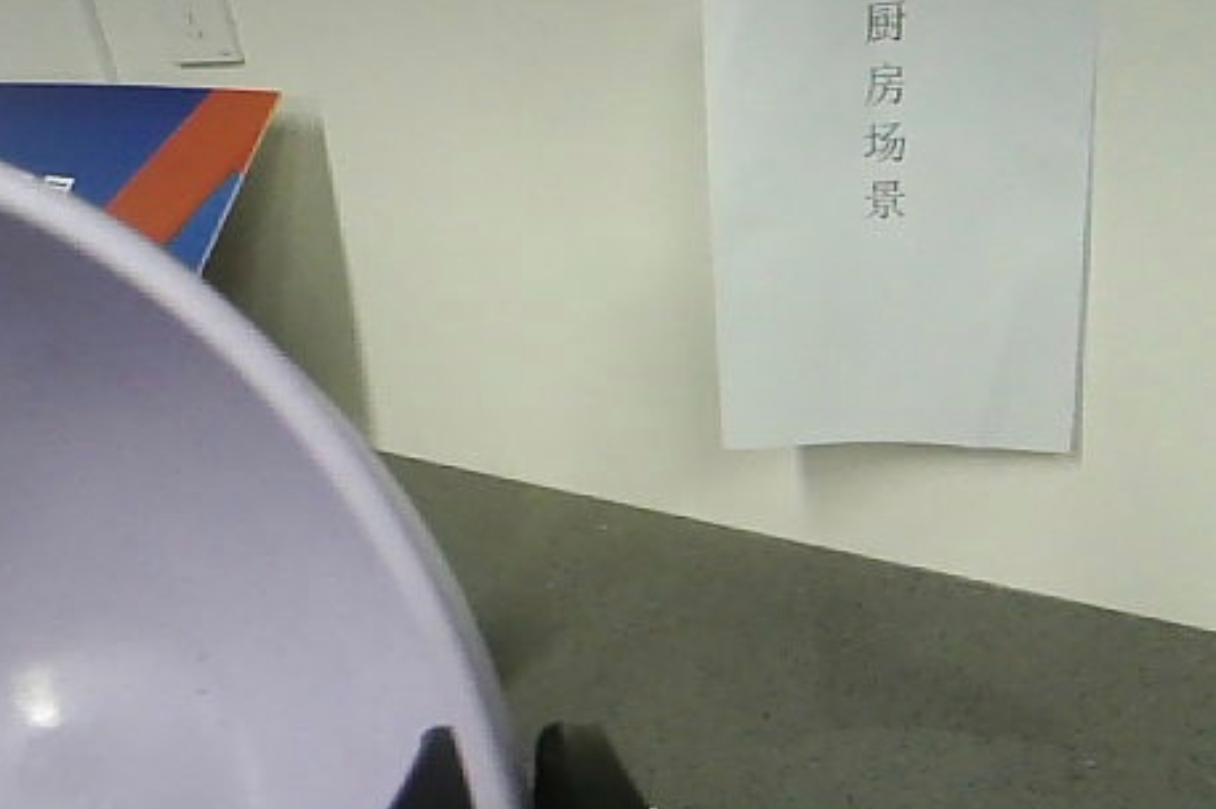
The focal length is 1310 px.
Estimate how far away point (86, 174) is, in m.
1.133
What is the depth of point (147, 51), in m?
1.151
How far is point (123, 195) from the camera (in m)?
1.087
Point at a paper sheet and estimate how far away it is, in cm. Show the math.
Pixel: (898, 89)
Opposite edges: (711, 190), (1086, 190)
Span in the image = 1086 - 711 = 375 px
True span ≈ 20.7 cm
Distance = focal length * true span / span in the image = 1310 * 20.7 / 375 = 72.3 cm
